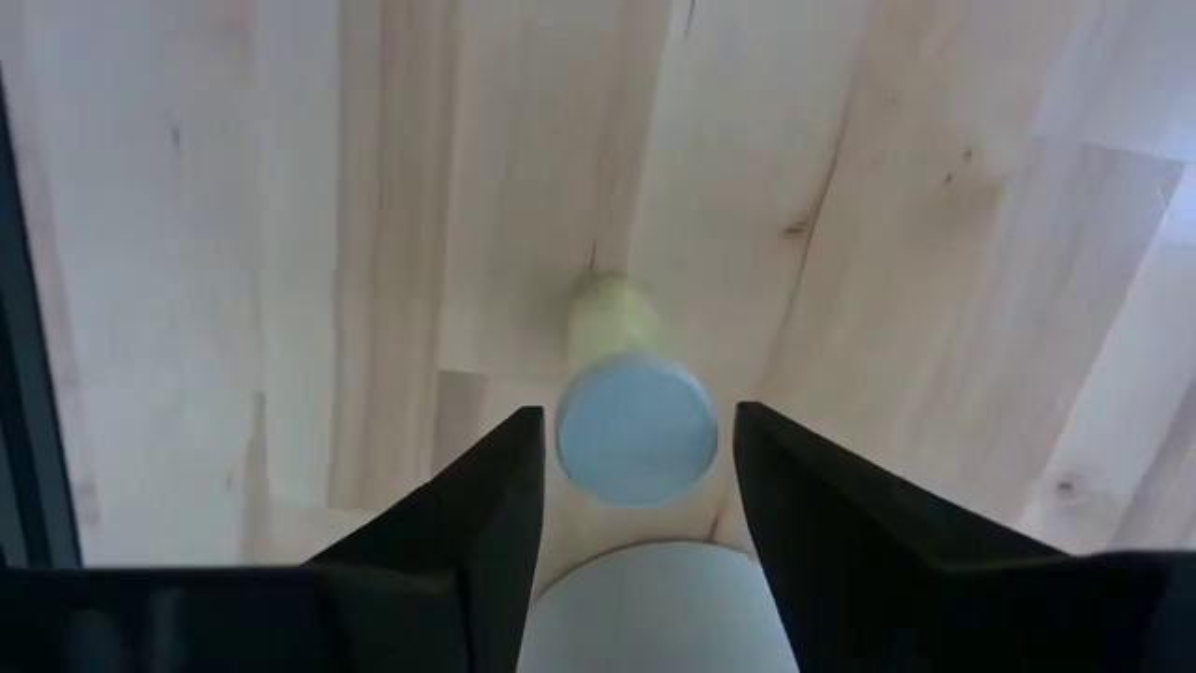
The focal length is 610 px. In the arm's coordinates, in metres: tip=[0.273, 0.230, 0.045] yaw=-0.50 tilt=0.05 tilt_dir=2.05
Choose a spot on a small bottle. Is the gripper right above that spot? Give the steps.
Small bottle: pixel (636, 432)
Where the gripper would land: (653, 435)
Error right in the picture ≈ -0.003 m
Error up in the picture ≈ 0.008 m
Picture right, in the arm's axes = (cos(yaw), sin(yaw)) = (cos(-0.50), sin(-0.50)) = (0.878, -0.479)
Picture up, in the arm's axes = (-sin(yaw), cos(yaw)) = (0.479, 0.878)
Move = error right × picture right + error up × picture up = -0.003 × (0.878, -0.479) + 0.008 × (0.479, 0.878) = (0.001, 0.008) m
Goal = tip + move = (0.273, 0.230) + (0.001, 0.008) = (0.274, 0.238) m
Length of the move = √(0.001² + 0.008²) = 0.008 m
Lined up (within 0.02 m)? 0.008 < 0.02, so yes
